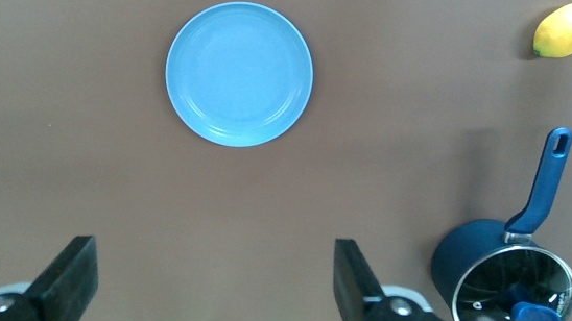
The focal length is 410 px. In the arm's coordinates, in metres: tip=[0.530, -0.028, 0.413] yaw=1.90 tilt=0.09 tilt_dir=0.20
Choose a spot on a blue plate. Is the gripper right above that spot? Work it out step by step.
Blue plate: pixel (239, 66)
Where the gripper would land: (238, 82)
Error right in the picture: about 0.002 m
Error up in the picture: about 0.024 m
Picture right, in the arm's axes = (cos(yaw), sin(yaw)) = (cos(1.90), sin(1.90)) = (-0.323, 0.946)
Picture up, in the arm's axes = (-sin(yaw), cos(yaw)) = (-0.946, -0.323)
Move = error right * picture right + error up * picture up = 0.002 * (-0.323, 0.946) + 0.024 * (-0.946, -0.323) = (-0.023, -0.006) m
Target = tip + move = (0.530, -0.028) + (-0.023, -0.006) = (0.507, -0.034) m
Length of the move = sqrt((-0.023)^2 + (-0.006)^2) = 0.024 m
Lined up (within 0.02 m)? 0.024 >= 0.02, so no
